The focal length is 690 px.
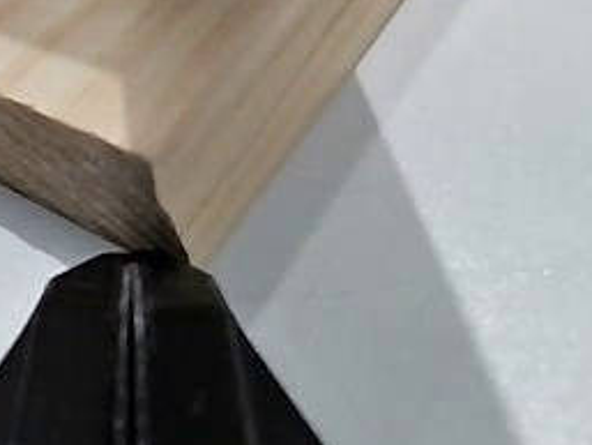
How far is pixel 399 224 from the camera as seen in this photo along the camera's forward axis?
10.3cm

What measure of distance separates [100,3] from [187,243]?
36mm

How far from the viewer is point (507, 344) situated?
93 mm

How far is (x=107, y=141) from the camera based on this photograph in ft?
0.265

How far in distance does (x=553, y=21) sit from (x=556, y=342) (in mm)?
58

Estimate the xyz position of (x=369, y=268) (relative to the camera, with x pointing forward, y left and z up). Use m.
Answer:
(0.099, -0.010, -0.006)

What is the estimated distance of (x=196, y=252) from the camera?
0.306 feet

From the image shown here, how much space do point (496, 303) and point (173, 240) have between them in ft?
0.137

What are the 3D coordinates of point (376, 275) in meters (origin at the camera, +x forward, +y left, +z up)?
(0.099, -0.011, -0.007)

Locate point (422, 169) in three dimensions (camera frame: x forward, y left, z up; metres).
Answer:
(0.109, -0.018, 0.008)

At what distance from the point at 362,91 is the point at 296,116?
0.016 meters

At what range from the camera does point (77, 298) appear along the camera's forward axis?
76 mm

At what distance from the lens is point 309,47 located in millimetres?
104

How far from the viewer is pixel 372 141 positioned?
112 millimetres

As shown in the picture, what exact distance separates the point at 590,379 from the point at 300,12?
0.190ft

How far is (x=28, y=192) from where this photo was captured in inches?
4.15

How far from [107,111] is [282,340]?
0.122 ft

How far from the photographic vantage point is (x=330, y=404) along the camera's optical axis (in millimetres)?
88
